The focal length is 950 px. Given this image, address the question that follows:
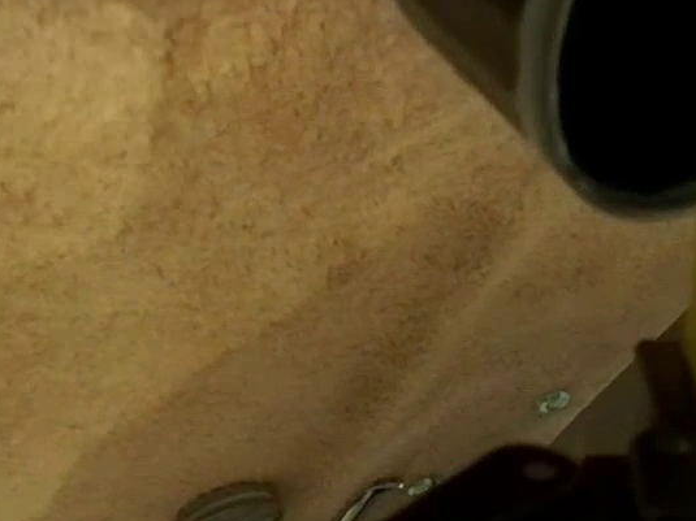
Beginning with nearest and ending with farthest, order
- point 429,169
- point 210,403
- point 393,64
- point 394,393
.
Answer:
1. point 393,64
2. point 429,169
3. point 210,403
4. point 394,393

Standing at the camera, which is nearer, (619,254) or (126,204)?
(126,204)

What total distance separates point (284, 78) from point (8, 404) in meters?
0.14

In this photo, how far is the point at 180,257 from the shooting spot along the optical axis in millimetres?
280

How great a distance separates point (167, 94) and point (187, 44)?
0.01 metres

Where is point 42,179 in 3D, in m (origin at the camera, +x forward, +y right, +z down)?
(0.242, -0.070, -0.019)

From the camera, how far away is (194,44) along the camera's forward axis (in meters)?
0.22

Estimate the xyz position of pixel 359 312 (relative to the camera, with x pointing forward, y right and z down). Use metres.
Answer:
(0.330, 0.005, 0.018)

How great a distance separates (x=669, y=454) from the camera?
0.387 ft

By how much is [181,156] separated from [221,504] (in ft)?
0.63

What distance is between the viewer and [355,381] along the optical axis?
0.37 meters

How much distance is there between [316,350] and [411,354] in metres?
0.04

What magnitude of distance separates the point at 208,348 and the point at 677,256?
0.19m

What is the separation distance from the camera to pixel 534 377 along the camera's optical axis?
41.7 centimetres

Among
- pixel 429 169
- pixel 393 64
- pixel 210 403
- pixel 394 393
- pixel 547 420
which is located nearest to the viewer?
pixel 393 64

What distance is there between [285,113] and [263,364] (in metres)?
0.11

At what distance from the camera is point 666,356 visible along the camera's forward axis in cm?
15.1

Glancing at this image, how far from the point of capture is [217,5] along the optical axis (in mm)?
218

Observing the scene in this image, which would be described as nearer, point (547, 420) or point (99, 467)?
point (99, 467)

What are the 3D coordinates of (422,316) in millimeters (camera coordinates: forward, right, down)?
(344, 27, 20)

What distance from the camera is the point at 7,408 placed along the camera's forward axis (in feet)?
1.01

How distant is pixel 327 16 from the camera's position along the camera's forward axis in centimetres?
22.9

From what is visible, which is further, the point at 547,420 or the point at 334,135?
the point at 547,420
